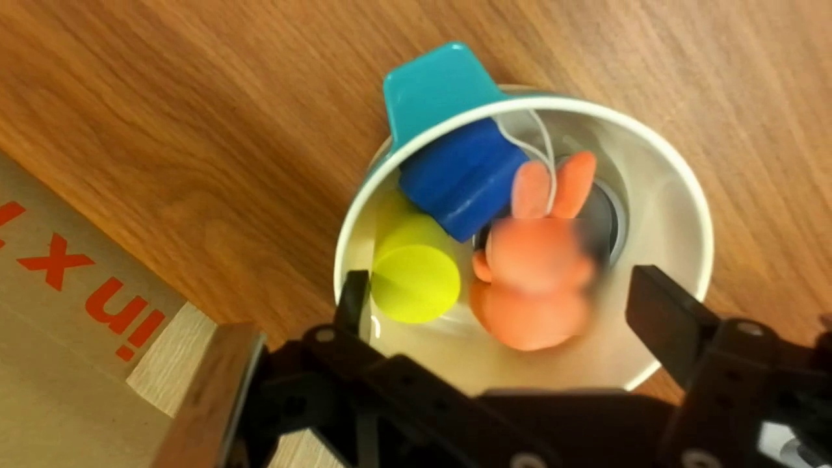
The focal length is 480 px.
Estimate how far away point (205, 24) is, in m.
0.184
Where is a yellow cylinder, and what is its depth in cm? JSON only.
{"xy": [416, 282], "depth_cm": 15.9}
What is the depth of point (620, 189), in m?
0.195
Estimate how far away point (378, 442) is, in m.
0.099
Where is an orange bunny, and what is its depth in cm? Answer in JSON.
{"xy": [529, 312], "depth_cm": 18.6}
